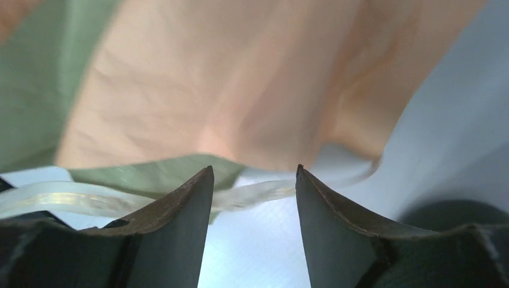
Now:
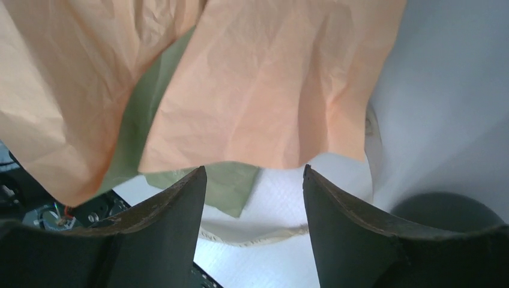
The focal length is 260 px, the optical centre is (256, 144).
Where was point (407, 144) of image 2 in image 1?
[432, 142]
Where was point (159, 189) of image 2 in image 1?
[93, 185]
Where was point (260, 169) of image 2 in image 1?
[241, 164]
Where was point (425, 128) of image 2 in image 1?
[457, 123]
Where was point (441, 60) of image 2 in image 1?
[496, 39]
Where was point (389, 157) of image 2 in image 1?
[408, 156]
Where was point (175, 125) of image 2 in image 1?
[122, 97]
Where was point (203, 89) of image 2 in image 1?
[174, 43]
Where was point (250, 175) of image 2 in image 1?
[231, 171]
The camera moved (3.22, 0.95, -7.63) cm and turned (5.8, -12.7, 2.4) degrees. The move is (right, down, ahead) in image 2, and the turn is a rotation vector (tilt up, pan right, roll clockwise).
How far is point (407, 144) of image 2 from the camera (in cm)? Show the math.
Match in image 1: (432, 142)
Lens distortion: small
Corrected for the turn = (432, 142) rotated by (-5.8, 12.7, -2.4) degrees = (534, 161)
Disparity in x = 534 − 407 = 127 px
Pixels from centre = 534 − 256 = 278 px
Depth = (focal length × move right − pixels from centre × move ahead) ÷ disparity = (260 × 3.22 − 278 × (-7.63)) ÷ 127 = (837.2 − (-2121.14)) ÷ 127 = 2958.34 ÷ 127 = 23.3 cm
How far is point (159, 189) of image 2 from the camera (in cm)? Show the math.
Match in image 1: (93, 185)
Lens distortion: small
Corrected for the turn = (93, 185) rotated by (-5.8, 12.7, -2.4) degrees = (164, 212)
Disparity in y = 212 − 189 = 23 px
Pixels from centre = 212 − 144 = 68 px
Depth = (focal length × move down − pixels from centre × move ahead) ÷ disparity = (260 × 0.95 − 68 × (-7.63)) ÷ 23 = (247 − (-518.84)) ÷ 23 = 765.84 ÷ 23 = 33.3 cm
